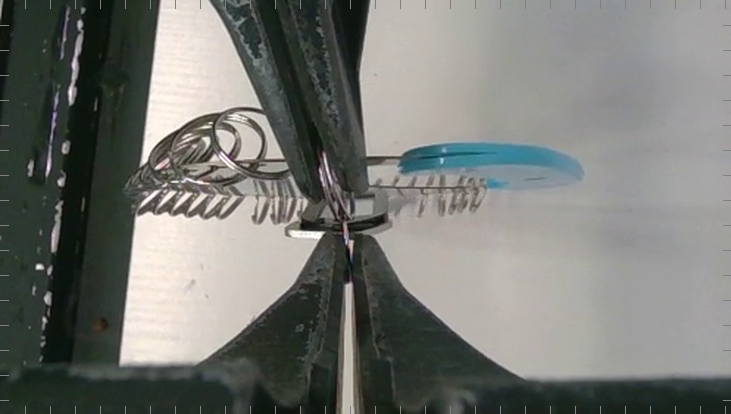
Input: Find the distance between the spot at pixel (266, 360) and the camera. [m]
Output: 0.079 m.
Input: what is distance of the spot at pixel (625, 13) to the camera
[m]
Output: 0.329 m.
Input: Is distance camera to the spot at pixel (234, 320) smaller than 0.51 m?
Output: Yes.
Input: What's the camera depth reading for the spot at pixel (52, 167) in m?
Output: 0.337 m.
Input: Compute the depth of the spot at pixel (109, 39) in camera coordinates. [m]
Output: 0.347 m.
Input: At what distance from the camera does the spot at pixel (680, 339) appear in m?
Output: 0.324 m.
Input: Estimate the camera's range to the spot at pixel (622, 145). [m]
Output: 0.328 m.
